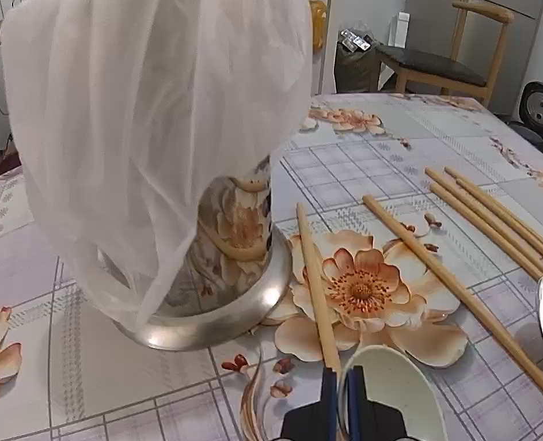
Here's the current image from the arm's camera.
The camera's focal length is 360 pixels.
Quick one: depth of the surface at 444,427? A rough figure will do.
around 0.12 metres
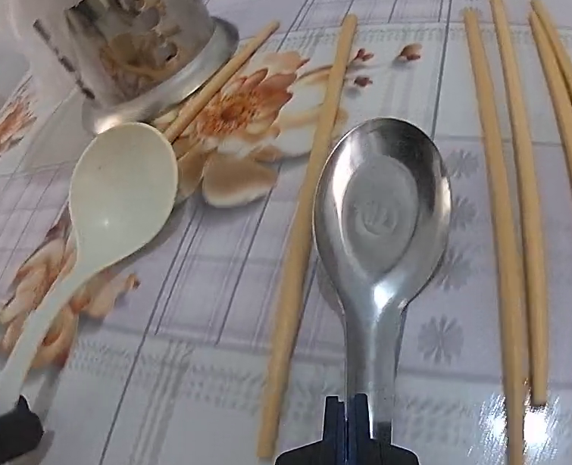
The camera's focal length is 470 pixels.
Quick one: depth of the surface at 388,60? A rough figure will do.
around 0.22 metres
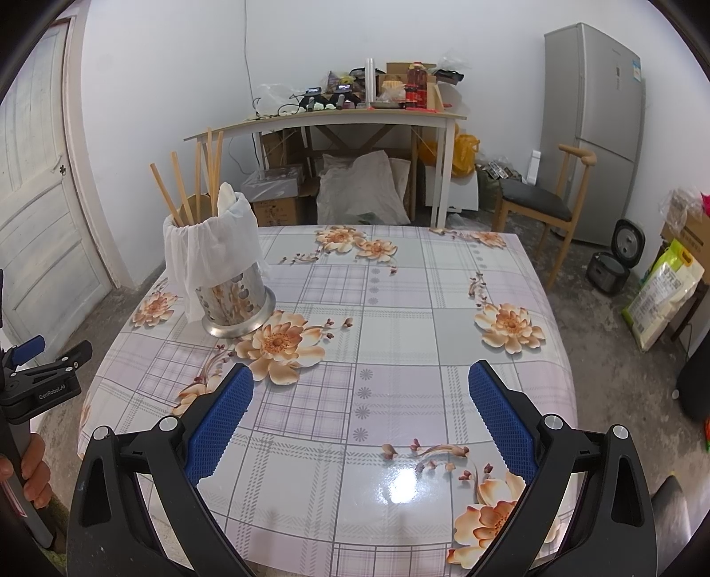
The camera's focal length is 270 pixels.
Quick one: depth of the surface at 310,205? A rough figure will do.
around 1.45 metres
